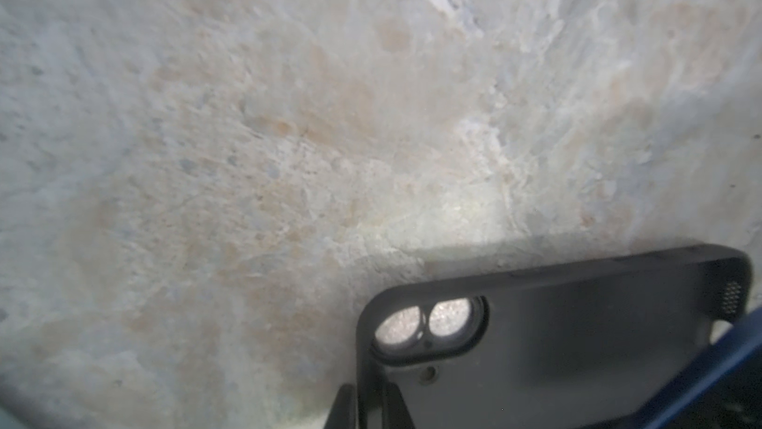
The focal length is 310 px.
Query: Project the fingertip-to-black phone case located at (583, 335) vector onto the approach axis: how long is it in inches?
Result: 0.8 in.
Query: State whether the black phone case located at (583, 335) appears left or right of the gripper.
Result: Right.
